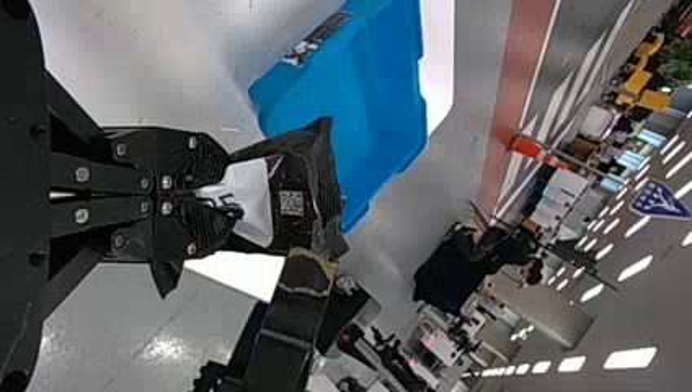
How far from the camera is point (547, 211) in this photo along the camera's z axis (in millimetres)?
7681

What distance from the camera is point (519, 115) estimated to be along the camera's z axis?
4.300 m

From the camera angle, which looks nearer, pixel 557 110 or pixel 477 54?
pixel 477 54

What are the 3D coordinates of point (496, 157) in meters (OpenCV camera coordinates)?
(1.975, -0.487, 4.623)

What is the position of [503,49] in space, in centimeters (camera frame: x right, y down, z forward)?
(129.3, -119.4, 288.9)

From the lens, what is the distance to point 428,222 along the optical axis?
396.9 cm

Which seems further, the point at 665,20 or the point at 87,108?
the point at 665,20

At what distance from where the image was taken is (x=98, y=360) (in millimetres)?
1535

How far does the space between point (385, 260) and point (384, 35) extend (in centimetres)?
329.5

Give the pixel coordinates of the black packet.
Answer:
(302, 167)

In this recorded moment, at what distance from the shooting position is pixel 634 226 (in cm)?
675.4

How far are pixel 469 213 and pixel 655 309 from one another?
264.0cm

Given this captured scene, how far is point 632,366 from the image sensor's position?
4.285 meters

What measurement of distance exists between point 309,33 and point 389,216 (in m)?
2.697

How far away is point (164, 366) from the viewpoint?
1903mm

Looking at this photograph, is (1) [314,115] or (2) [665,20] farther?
(2) [665,20]

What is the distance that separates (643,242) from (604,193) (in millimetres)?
2051

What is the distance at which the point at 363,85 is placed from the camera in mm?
536
